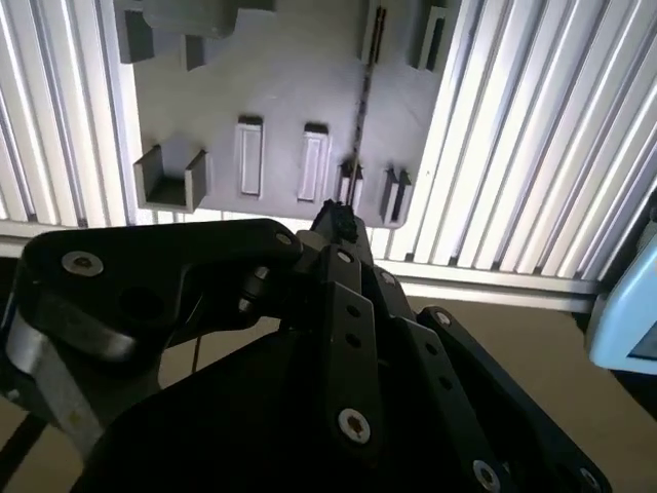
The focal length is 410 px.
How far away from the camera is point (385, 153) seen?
0.299 m

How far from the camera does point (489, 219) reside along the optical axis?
0.338 metres

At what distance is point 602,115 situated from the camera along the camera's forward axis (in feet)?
0.966

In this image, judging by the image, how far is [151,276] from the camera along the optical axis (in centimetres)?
7.6

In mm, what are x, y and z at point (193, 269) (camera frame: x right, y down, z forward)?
(-28, 5, 86)

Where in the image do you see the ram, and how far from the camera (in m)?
[361, 102], 0.279 m

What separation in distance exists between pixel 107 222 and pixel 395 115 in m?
0.248

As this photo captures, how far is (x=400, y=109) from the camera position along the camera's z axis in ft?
0.929

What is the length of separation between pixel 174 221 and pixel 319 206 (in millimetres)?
124

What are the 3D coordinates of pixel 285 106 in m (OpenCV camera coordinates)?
(-0.029, -0.097, 0.281)

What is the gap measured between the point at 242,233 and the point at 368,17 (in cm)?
19.4

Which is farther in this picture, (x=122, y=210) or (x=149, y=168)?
(x=122, y=210)

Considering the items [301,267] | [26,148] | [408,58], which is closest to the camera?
[301,267]

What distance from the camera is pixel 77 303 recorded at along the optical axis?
0.210 ft

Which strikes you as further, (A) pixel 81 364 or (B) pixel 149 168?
(B) pixel 149 168

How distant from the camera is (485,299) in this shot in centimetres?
38.0

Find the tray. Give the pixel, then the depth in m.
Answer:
(288, 83), 0.274 m

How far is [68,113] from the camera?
0.947ft

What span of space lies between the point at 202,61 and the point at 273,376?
0.815 ft
